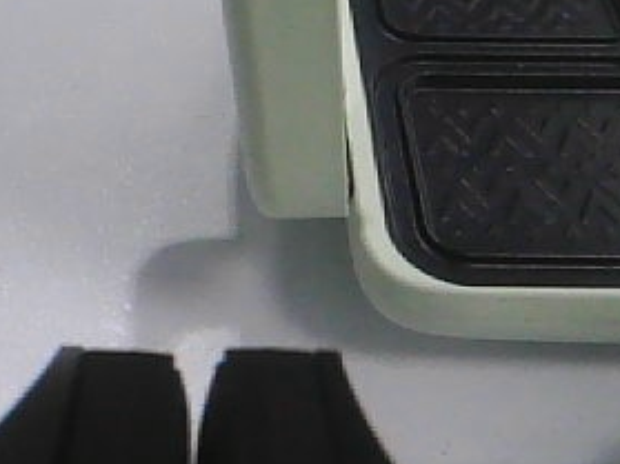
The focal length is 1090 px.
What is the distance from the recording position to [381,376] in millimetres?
423

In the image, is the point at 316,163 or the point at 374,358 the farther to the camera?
the point at 374,358

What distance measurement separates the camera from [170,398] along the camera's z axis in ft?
0.345

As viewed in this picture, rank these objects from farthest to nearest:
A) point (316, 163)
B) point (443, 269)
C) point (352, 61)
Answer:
point (352, 61) > point (443, 269) > point (316, 163)

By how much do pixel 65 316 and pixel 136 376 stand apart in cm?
32.9

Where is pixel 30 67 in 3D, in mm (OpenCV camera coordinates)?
(-138, -81, 524)

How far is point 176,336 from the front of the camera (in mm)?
426

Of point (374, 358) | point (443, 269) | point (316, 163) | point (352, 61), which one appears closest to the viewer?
point (316, 163)

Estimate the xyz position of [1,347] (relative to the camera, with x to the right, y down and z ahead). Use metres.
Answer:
(-0.119, 0.045, 0.415)

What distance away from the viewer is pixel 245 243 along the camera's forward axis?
0.461 meters

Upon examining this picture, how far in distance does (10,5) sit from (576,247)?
319 mm

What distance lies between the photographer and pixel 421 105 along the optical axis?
449 mm

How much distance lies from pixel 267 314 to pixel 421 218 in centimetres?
7.7

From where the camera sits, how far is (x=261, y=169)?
33.0cm

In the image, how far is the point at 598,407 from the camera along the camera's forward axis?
0.425 m

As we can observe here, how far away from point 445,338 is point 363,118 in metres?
0.093

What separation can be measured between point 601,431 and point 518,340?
4.5 cm

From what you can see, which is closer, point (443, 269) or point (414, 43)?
point (443, 269)

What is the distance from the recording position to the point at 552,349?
440 millimetres

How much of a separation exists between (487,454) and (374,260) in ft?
0.272

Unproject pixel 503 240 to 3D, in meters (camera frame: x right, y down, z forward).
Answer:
(0.069, 0.003, 0.401)

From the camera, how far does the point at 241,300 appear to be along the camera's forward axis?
44.1cm
